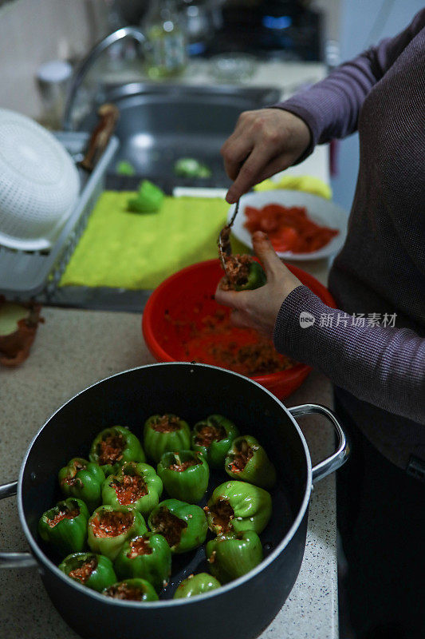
**Question:** Need to know how long the white plate at (313,212) is before moving on.
**Answer:** 0.22m

**Question:** Give the depth of the white plate at (313,212) relative to the camera.
**Answer:** 1.54m

**Question:** Range to the red plastic bowl at (201,298)?
**Answer:** 1.35m

**Question:** How much distance separates the camera from the lime green dish mat at (144,242)?
**Answer:** 1.53m

